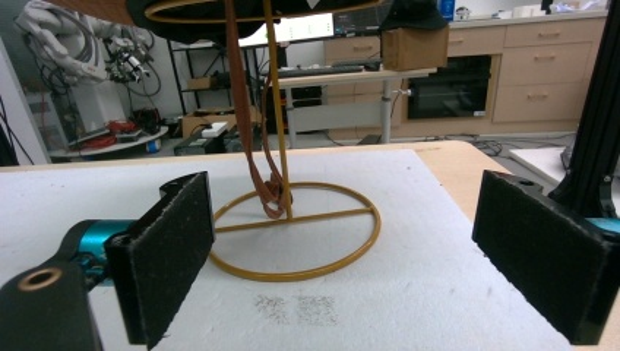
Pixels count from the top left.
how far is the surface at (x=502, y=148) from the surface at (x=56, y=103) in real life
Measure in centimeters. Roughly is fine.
approx 360 centimeters
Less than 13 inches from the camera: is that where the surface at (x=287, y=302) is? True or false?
True.
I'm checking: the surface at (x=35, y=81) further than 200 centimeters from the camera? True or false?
True.
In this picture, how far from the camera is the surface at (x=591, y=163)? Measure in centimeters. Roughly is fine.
94 centimeters, roughly.
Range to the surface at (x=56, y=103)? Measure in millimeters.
About 2667 millimeters.
